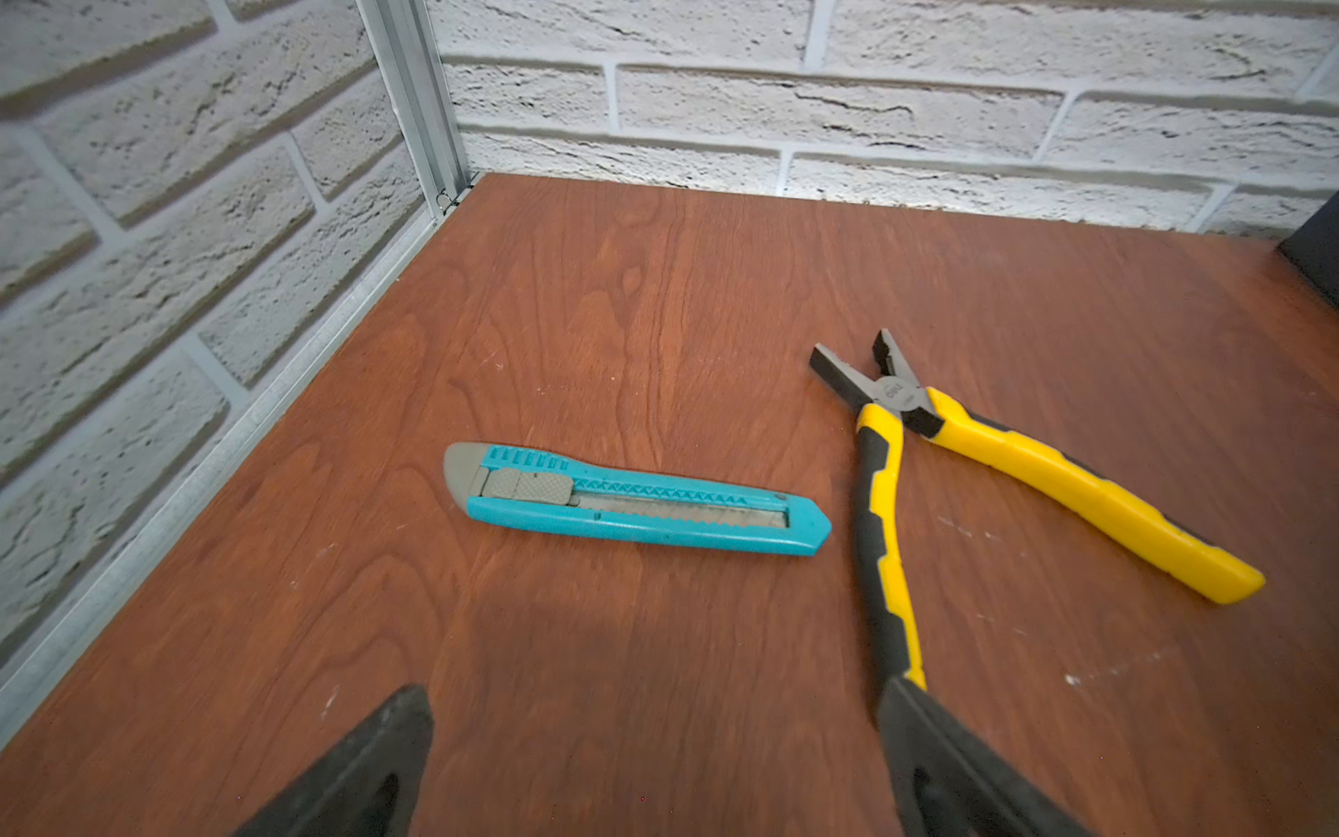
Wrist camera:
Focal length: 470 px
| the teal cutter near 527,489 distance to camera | 19 centimetres |
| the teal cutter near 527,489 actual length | 16 centimetres |
